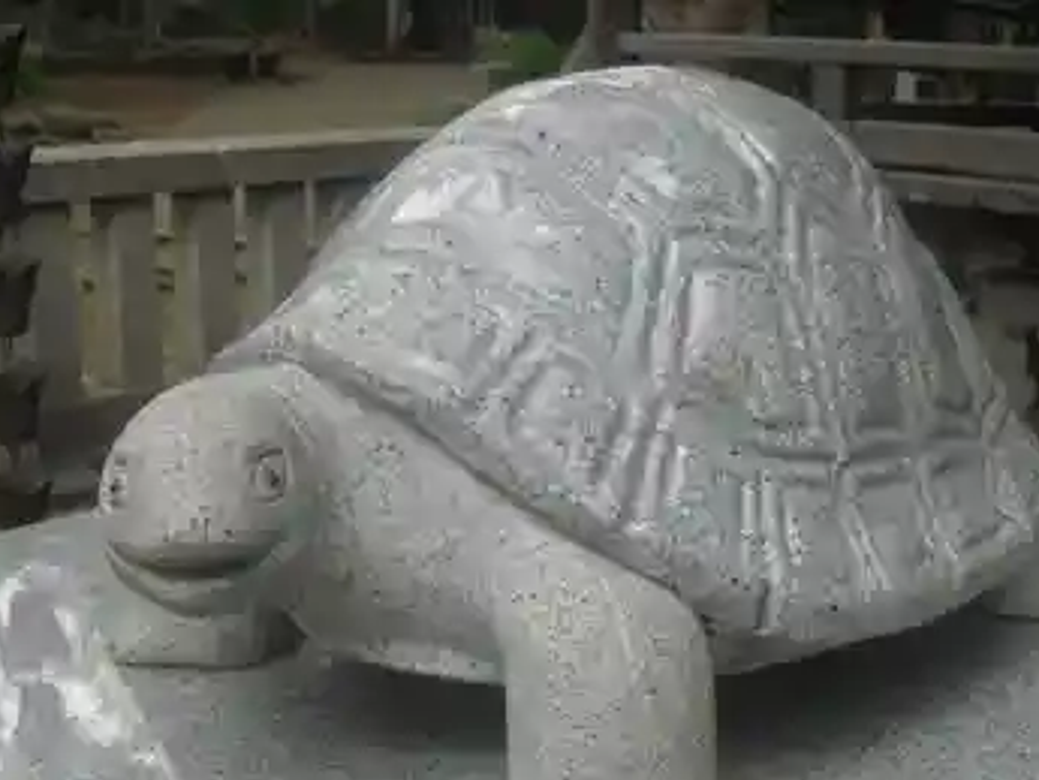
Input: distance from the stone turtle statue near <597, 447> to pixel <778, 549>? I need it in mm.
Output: 191 mm
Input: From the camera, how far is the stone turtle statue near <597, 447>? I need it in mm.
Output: 2397 mm
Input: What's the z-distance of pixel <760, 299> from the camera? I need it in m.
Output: 2.560 m
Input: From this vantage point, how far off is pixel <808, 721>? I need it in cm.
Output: 276.1 cm
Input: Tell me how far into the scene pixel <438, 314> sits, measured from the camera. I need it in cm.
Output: 242.5 cm
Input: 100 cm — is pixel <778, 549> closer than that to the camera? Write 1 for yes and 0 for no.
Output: 0
